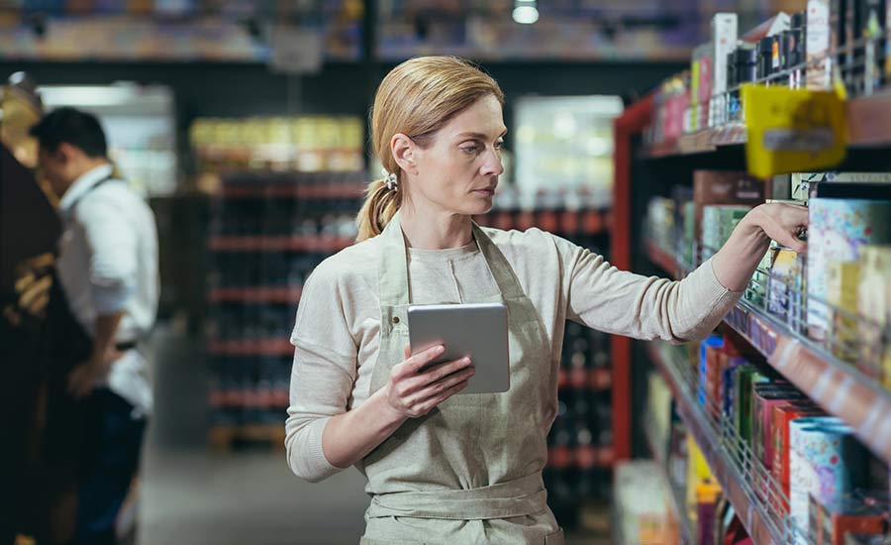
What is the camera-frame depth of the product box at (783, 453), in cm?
210.7
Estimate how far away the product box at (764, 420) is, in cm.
230.1
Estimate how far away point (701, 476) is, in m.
3.388
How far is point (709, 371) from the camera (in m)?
3.090
